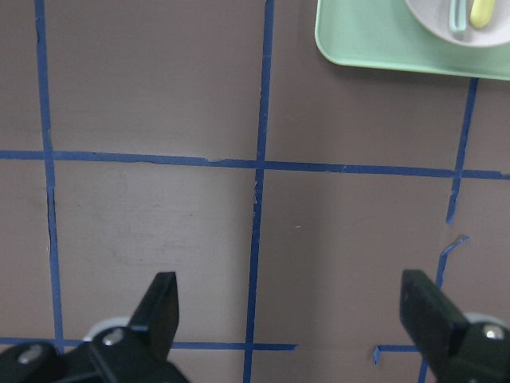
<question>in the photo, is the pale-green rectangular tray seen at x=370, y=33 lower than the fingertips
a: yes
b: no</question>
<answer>b: no</answer>
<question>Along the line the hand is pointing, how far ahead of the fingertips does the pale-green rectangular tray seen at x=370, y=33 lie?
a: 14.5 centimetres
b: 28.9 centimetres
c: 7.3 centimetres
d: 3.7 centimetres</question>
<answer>b: 28.9 centimetres</answer>
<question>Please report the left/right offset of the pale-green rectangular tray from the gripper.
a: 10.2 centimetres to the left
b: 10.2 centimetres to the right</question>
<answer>b: 10.2 centimetres to the right</answer>
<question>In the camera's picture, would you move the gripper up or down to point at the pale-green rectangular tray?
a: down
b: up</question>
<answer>b: up</answer>
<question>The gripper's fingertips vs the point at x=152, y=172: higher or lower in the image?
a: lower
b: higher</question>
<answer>a: lower</answer>
